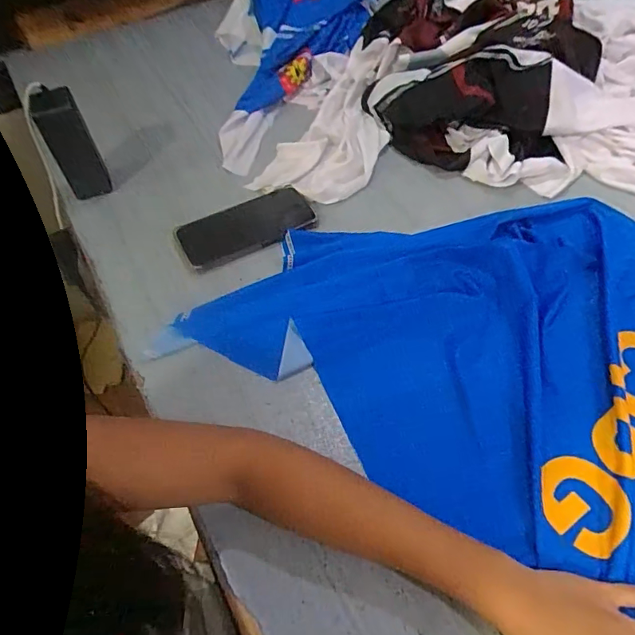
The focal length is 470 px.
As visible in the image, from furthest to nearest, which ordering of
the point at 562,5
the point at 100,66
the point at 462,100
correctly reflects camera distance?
1. the point at 100,66
2. the point at 562,5
3. the point at 462,100

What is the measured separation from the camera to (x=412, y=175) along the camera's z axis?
0.659 metres

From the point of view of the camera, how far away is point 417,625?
1.158 feet

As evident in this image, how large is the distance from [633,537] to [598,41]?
28.60 inches

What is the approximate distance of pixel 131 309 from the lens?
0.549 meters

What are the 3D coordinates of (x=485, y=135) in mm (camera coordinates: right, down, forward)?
(234, -254, 660)

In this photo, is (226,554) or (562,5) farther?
(562,5)

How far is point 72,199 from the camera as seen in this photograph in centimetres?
66.9

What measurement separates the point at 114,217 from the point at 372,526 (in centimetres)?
53.4

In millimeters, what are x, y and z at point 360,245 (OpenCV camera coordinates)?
(53, -88, 574)

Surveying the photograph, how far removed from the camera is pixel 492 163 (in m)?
0.626

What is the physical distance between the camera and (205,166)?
2.339ft

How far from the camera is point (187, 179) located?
2.307ft

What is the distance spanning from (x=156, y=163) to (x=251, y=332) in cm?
41.5

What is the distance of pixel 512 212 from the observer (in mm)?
599

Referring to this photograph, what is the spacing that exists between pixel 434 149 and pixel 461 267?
23.1 centimetres

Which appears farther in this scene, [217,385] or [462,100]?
[462,100]

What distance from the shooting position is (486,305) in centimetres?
51.2

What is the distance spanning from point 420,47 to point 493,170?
0.858 feet

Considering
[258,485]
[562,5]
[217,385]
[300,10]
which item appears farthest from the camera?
[300,10]

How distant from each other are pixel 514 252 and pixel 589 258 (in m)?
0.085

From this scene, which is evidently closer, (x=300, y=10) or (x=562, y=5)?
(x=562, y=5)

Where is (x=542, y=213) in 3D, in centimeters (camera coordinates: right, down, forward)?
(28.0, -12.9, 58.8)
